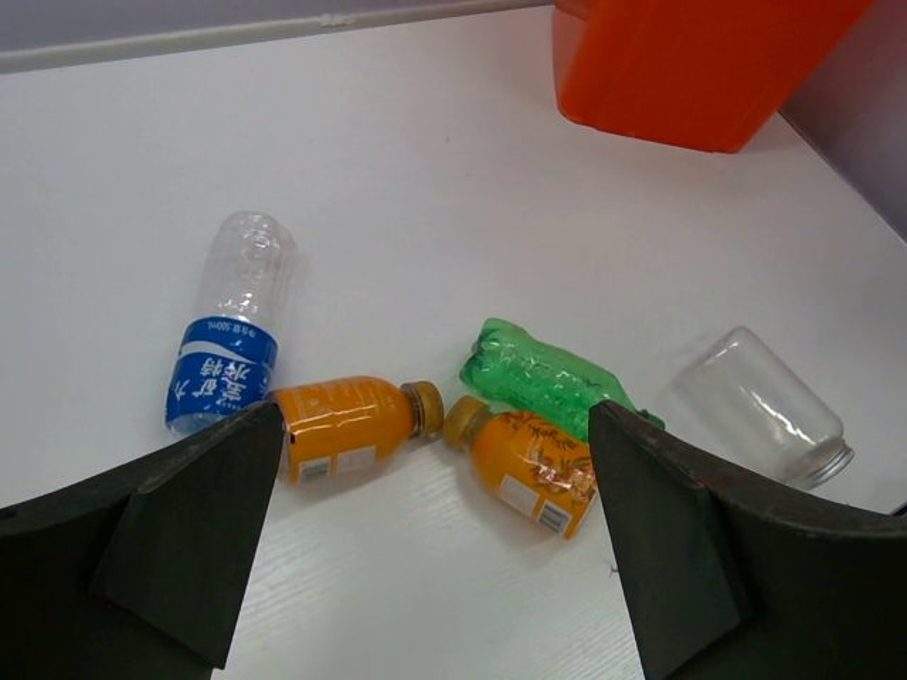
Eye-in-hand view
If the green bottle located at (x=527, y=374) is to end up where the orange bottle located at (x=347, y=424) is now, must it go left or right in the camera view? Left.
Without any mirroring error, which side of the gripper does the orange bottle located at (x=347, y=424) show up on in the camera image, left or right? Left.
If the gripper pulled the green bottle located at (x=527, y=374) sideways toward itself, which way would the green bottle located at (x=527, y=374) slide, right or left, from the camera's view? Left.
